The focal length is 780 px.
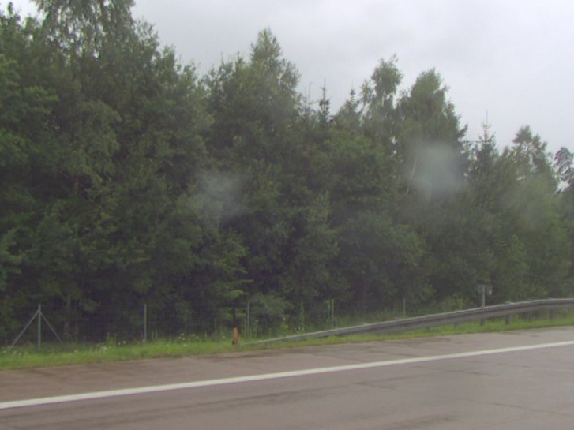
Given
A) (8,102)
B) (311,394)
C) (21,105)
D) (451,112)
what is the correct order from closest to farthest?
1. (311,394)
2. (21,105)
3. (8,102)
4. (451,112)

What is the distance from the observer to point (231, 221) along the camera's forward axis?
3376 centimetres

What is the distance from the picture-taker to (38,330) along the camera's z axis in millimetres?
26935

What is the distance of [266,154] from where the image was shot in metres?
38.3

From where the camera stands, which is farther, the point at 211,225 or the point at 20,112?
the point at 211,225

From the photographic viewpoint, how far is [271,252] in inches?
1383

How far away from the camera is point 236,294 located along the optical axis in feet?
107

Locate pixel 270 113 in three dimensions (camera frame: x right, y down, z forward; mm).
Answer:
(-937, -5029, 40992)

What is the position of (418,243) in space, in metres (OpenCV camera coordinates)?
(6.51, 1.42, 40.34)

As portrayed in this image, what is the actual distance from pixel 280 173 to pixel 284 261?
412 cm

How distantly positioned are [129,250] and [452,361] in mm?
17276

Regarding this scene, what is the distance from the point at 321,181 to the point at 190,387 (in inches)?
1179

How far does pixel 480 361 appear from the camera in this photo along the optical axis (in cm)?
1339

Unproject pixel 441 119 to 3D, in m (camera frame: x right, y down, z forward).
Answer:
(9.29, -5.54, 49.54)

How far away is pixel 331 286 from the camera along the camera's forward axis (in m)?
38.9

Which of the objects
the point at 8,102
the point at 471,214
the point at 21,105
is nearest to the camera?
the point at 21,105

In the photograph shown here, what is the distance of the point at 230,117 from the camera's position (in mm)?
36971

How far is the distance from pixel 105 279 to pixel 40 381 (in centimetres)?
1839

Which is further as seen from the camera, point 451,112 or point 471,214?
point 451,112

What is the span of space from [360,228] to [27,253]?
17.3 m

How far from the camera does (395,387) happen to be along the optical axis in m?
10.2

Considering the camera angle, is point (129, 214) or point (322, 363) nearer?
point (322, 363)

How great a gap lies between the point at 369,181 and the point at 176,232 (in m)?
12.1
